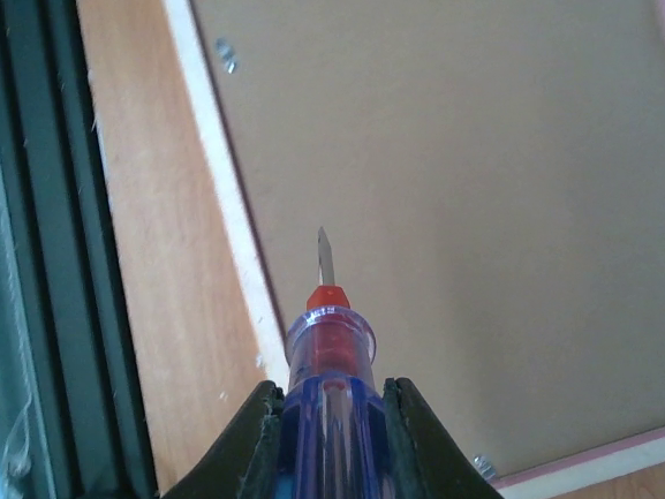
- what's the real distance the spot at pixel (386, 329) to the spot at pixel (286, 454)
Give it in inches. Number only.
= 9.5
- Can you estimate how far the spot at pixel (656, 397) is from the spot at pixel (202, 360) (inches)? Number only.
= 12.1
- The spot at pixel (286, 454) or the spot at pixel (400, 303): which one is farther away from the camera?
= spot at pixel (400, 303)
